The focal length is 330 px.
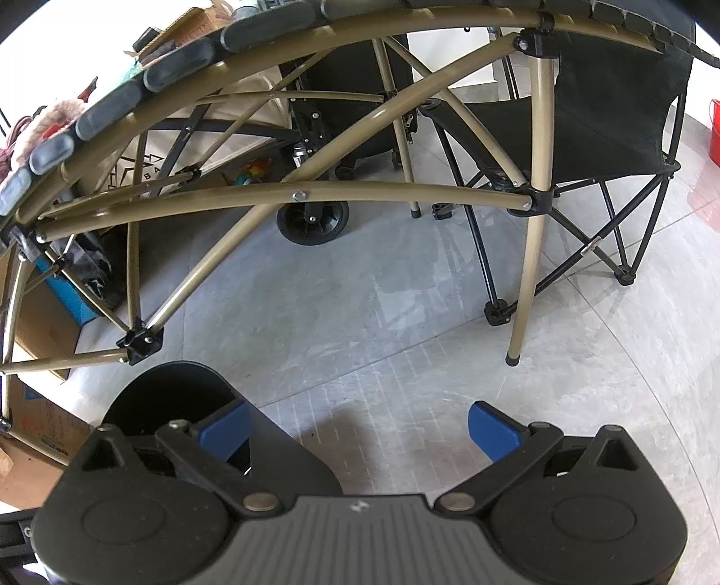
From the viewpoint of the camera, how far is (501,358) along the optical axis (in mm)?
514

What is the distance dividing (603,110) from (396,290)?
1.734 feet

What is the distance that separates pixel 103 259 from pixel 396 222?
29.45 inches

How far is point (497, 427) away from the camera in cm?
10.4

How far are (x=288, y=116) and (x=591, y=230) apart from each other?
0.721 metres

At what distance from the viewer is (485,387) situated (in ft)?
1.620

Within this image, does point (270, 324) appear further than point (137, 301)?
Yes

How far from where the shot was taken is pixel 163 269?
0.921 m

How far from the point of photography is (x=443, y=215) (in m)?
0.742

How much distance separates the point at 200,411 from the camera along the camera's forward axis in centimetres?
34.6

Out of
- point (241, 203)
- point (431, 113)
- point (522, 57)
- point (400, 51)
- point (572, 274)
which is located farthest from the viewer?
point (522, 57)

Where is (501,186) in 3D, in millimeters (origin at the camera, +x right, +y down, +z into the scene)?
(160, -159, 338)

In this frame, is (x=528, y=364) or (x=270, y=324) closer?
(x=528, y=364)

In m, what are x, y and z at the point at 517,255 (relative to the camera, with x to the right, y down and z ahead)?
(0.321, -0.142, 0.630)

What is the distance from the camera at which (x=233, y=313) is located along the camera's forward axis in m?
0.717

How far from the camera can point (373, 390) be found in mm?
538

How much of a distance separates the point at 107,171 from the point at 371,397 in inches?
25.68

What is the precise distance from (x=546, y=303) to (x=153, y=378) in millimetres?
619

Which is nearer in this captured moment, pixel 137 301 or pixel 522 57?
pixel 137 301

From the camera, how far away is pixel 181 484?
0.183 feet

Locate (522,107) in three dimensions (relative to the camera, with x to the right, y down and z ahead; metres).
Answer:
(0.307, -0.415, 0.488)

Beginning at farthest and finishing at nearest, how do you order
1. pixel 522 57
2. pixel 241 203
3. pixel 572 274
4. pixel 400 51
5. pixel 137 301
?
pixel 522 57
pixel 572 274
pixel 400 51
pixel 137 301
pixel 241 203

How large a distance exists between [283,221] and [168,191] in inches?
11.29
